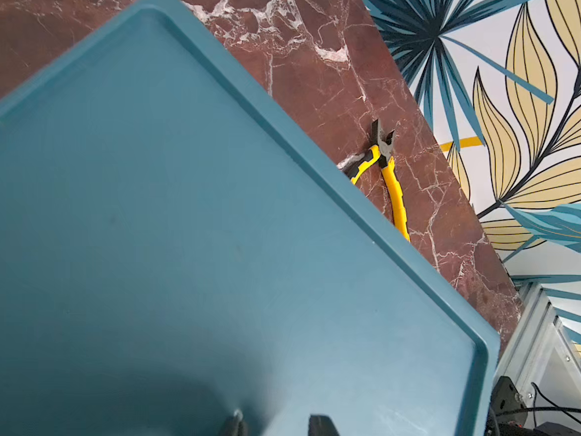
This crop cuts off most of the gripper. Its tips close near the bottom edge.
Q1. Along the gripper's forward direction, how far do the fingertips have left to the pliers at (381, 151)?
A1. 41 cm

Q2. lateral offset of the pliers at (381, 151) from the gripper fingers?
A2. 15 cm right

